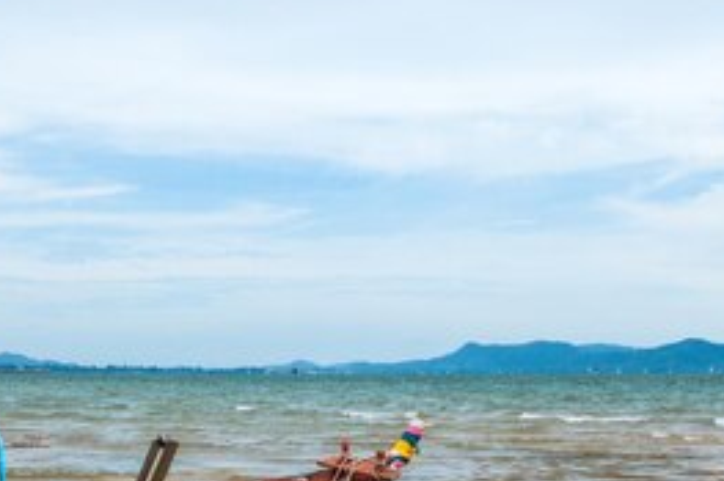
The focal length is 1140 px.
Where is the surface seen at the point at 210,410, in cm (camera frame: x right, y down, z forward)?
(-938, 1061, 7046)

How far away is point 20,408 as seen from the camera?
241ft

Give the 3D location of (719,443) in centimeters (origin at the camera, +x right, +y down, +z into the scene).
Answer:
(1284, 735, 4132)

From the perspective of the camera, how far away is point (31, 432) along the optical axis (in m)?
48.9

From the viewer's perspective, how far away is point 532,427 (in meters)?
51.9

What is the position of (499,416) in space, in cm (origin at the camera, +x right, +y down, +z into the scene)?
(753, 972, 6287)

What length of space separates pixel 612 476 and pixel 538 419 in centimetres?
2967

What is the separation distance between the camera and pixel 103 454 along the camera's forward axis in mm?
38152

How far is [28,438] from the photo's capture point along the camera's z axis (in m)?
45.5

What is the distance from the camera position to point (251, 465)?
3417 cm

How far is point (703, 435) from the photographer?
152 feet

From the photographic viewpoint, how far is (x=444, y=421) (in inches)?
2260

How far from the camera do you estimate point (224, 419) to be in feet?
201
